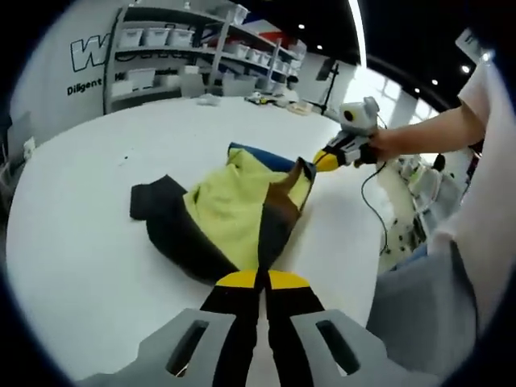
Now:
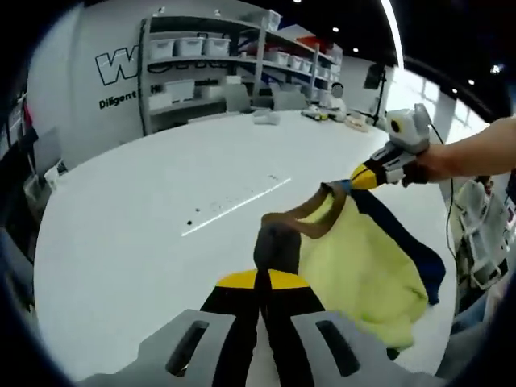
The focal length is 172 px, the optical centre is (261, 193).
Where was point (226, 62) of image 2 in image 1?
[188, 53]
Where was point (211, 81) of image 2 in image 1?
[171, 70]
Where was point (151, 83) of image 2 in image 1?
[116, 71]
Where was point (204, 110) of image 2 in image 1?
[160, 97]
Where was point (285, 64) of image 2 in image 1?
[244, 57]
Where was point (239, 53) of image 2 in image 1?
[200, 45]
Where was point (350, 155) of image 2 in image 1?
[274, 126]
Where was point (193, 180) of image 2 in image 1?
[137, 136]
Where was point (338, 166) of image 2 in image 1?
[256, 131]
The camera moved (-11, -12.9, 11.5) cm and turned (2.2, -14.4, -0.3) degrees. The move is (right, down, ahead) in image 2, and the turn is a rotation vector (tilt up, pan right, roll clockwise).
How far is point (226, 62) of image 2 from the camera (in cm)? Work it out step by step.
Same point in image 1: (188, 53)
Lens distortion: too large to triangulate
Depth by eye ≈ 210.5 cm
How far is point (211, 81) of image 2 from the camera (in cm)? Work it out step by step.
Same point in image 1: (171, 70)
Lens distortion: too large to triangulate
Depth by eye ≈ 214.0 cm
